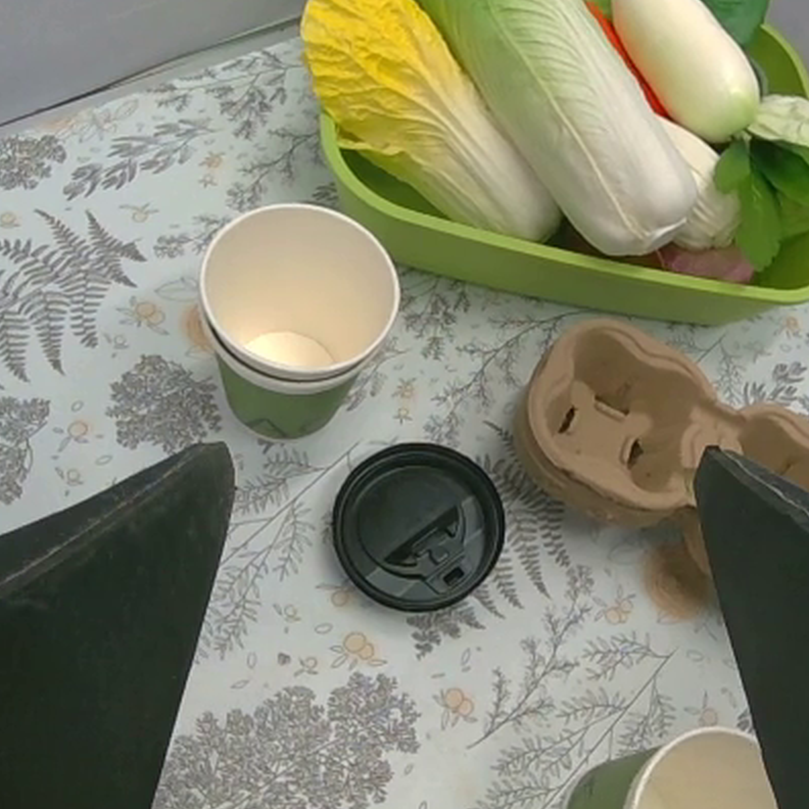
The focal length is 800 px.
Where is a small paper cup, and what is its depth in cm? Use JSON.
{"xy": [299, 284], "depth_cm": 42.2}
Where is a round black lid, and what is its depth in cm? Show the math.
Pixel: (417, 513)
Opposite edges: (334, 528), (503, 528)
Size in pixels = 503 - 334 = 169 px
Real size: about 9.2 cm
Depth = focal length * real size / size in pixels = 800 * 9.2 / 169 = 43.6 cm
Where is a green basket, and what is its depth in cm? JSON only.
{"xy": [417, 238], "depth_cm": 47.3}
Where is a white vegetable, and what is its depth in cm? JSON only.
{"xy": [695, 66], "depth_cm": 50.3}
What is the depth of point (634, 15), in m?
0.518
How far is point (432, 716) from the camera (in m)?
0.414
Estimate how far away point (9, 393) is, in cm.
42.9
